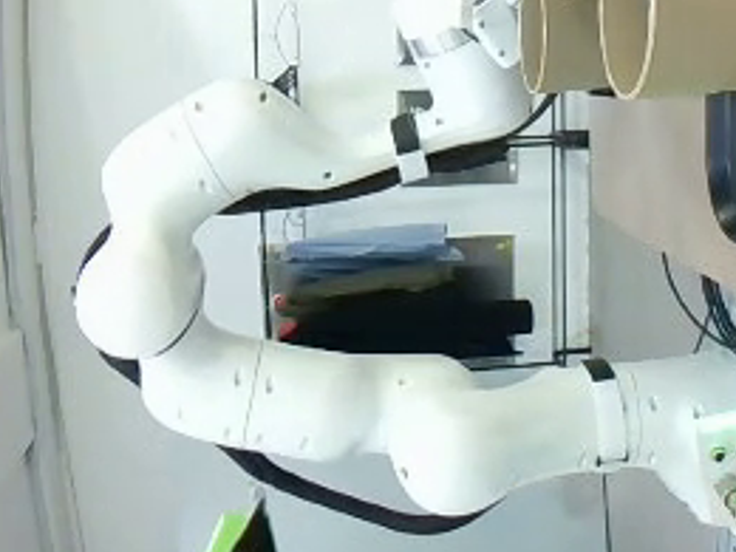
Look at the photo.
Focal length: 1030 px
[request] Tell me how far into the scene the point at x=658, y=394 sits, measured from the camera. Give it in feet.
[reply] 3.2
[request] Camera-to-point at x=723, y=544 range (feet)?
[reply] 3.7
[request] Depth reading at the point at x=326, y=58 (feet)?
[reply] 13.8
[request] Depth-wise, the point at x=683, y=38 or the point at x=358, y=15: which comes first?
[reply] point at x=683, y=38
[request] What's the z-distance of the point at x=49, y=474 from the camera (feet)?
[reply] 14.2
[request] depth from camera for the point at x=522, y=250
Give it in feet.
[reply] 13.9
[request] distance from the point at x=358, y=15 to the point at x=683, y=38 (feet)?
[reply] 12.8
